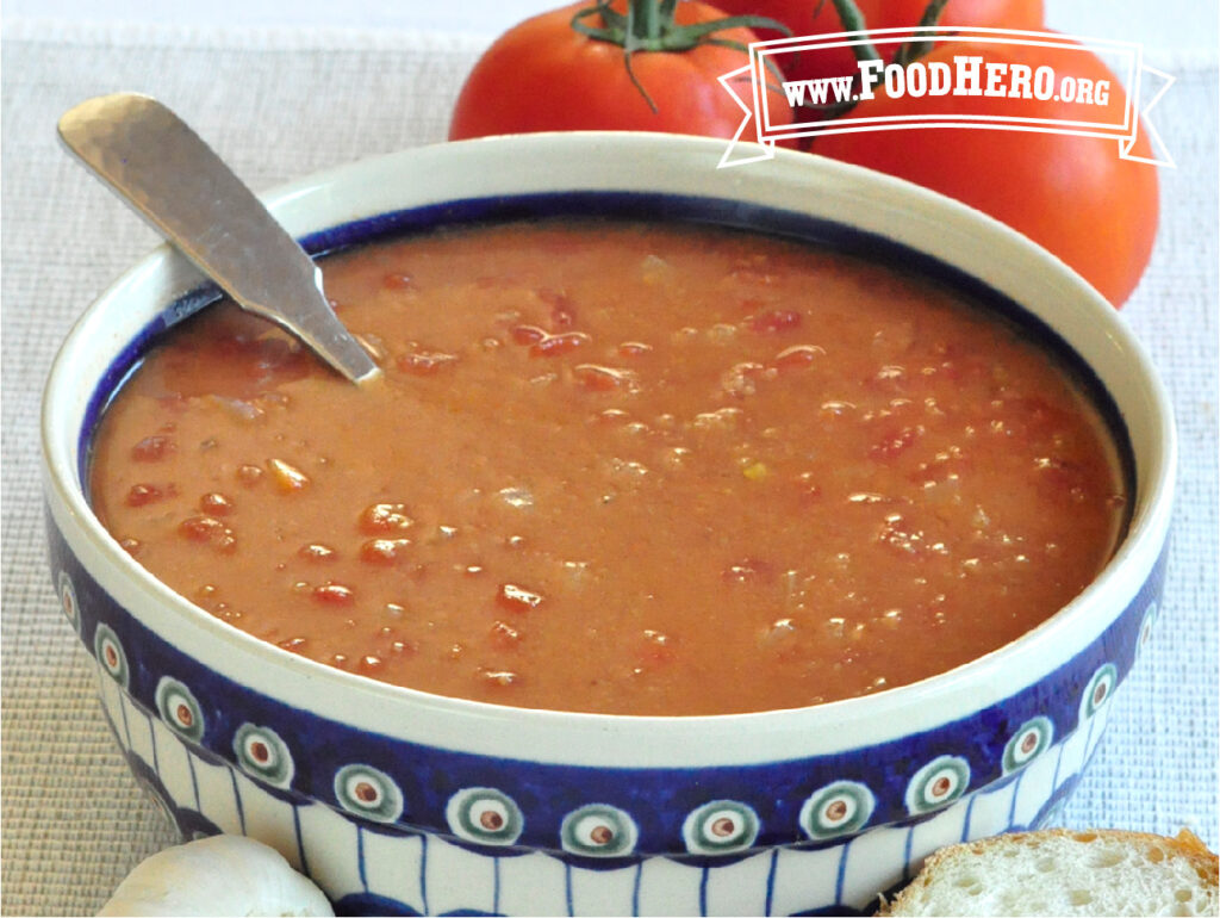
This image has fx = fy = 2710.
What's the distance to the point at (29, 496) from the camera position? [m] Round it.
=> 0.58
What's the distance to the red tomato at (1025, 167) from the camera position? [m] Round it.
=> 0.59
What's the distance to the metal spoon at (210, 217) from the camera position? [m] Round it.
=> 0.51
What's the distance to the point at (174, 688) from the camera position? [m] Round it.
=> 0.43
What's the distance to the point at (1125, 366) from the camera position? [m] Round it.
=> 0.49
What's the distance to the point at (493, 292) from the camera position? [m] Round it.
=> 0.52
